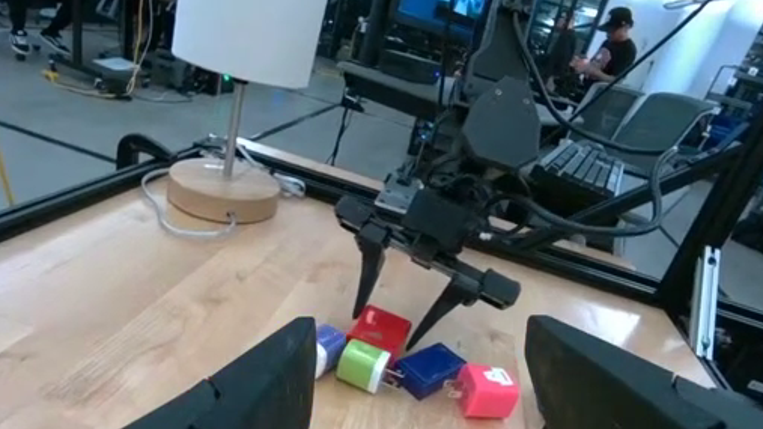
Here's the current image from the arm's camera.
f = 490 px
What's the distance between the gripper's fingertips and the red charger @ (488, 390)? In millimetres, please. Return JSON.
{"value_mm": 294}
